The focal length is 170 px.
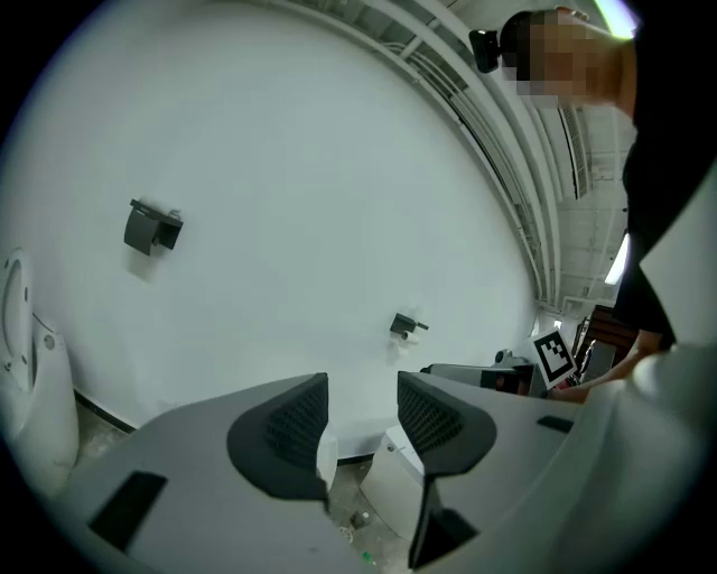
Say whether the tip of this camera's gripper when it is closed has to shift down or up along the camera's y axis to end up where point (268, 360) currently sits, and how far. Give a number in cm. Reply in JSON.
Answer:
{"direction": "down", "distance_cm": 22.5}

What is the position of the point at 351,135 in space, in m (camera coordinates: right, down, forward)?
(-0.040, -0.668, 0.586)

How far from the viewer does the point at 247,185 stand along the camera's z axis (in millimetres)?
461

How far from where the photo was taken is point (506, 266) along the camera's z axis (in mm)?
1481

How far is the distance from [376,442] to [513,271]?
2.255m

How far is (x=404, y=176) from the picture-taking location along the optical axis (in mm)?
741

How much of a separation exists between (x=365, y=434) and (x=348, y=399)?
37.2 cm

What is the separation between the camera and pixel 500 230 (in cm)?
131.9

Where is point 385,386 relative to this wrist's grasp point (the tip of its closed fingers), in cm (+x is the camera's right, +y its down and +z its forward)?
(13.6, 49.8, 76.2)

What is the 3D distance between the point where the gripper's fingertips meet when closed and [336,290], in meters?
0.571

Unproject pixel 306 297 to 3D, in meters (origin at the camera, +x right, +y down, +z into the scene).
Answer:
(-0.203, 0.035, 0.620)

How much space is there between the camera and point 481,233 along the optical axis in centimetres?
113.1

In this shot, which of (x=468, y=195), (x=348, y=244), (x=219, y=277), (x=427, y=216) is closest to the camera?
(x=219, y=277)

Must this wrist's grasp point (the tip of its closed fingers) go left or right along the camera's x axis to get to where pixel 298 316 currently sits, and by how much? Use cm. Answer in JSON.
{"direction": "left", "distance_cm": 24.1}

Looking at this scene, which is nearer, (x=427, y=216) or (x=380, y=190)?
(x=380, y=190)

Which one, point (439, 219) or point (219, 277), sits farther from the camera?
point (439, 219)

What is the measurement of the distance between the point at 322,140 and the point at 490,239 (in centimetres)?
145.1

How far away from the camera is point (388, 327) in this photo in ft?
2.684

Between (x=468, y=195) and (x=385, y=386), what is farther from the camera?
(x=468, y=195)

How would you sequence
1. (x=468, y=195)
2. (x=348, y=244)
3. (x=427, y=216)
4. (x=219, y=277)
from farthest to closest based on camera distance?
(x=468, y=195) → (x=427, y=216) → (x=348, y=244) → (x=219, y=277)

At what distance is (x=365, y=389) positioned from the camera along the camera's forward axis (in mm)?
811

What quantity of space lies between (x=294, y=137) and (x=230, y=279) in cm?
57.6

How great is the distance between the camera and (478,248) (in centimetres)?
113.4

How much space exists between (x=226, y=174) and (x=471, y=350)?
1.920 meters

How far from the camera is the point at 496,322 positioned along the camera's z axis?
4.980 feet

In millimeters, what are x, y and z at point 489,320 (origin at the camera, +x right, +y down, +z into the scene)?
(1242, 306, 1392)

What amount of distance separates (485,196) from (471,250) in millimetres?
573
